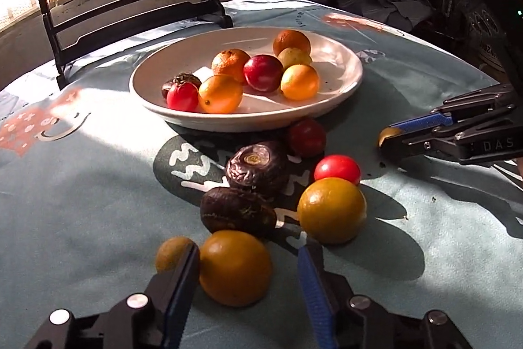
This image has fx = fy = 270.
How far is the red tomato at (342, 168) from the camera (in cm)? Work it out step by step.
Real size ≈ 3.0 cm
Opposite edges: (315, 166), (360, 170)
Size in pixels = √((360 − 315)² + (170 − 166)²) = 45 px
Depth = focal length × real size / size in pixels = 270 × 3.0 / 45 = 18.0 cm
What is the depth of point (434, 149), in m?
0.153
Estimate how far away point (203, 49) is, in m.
0.349
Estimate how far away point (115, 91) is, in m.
0.315
